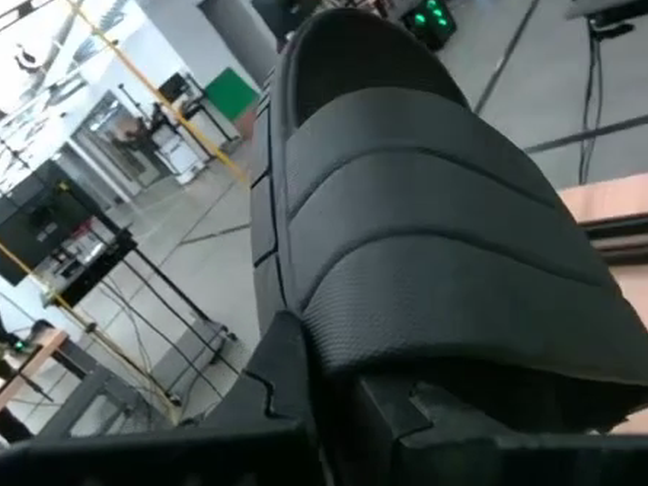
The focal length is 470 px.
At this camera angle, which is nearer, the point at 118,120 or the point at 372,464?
the point at 372,464

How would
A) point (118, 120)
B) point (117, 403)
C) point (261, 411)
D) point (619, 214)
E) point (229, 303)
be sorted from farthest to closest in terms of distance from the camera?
point (118, 120) > point (229, 303) > point (117, 403) > point (619, 214) > point (261, 411)

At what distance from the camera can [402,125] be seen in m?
0.122

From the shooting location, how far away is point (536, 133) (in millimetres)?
2681

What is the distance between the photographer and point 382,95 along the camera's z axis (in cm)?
12.9

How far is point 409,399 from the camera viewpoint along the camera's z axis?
0.224 feet

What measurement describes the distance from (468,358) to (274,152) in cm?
7.5

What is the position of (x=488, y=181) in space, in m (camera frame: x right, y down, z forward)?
(0.041, -0.015, 0.122)

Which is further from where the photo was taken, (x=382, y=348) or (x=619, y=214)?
(x=619, y=214)

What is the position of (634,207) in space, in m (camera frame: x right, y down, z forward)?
(0.415, -0.048, 0.673)

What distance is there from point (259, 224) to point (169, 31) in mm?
5737

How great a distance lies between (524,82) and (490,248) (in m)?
3.508

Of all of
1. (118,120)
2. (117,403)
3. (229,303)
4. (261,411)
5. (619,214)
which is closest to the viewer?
(261,411)

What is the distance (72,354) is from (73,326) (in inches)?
6.18

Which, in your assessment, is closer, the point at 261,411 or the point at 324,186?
the point at 261,411

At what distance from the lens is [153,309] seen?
341.9 centimetres

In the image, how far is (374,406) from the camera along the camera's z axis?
2.70 inches

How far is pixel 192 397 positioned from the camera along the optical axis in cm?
264.6

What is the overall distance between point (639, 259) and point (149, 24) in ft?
17.895

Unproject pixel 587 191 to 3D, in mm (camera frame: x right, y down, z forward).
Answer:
(400, -79, 758)

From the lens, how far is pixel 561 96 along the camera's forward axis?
280.4 centimetres

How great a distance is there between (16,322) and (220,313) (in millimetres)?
1270

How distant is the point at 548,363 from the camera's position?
0.098 m
